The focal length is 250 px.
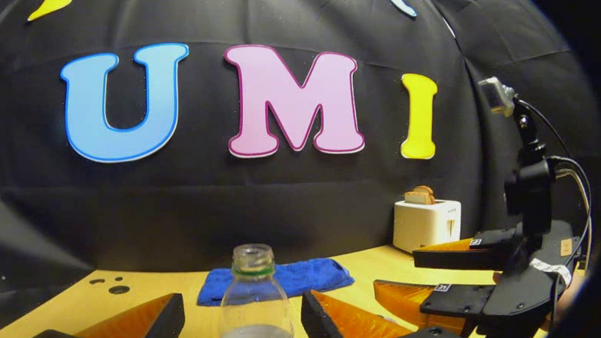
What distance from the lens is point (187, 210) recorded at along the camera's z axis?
1.618ft

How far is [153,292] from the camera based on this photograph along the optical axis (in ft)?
1.320

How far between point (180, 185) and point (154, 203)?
78 mm

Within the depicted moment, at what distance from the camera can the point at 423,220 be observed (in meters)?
0.602

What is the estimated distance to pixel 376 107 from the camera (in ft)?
2.212

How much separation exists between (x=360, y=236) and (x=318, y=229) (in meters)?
0.143

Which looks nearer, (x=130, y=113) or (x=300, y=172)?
(x=130, y=113)

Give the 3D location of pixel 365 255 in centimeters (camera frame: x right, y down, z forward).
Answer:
(19.7, 26.8, 64.6)

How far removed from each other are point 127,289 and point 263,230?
0.368 m

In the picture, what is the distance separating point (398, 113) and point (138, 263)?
857mm

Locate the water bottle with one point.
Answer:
(256, 329)

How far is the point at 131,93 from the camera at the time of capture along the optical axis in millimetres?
435

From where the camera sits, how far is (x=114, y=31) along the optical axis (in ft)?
1.345

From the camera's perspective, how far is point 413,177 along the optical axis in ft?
2.360

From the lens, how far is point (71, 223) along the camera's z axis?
0.385 metres

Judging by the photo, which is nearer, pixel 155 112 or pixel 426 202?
pixel 155 112

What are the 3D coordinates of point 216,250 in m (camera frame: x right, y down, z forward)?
(-0.189, 0.216, 0.520)
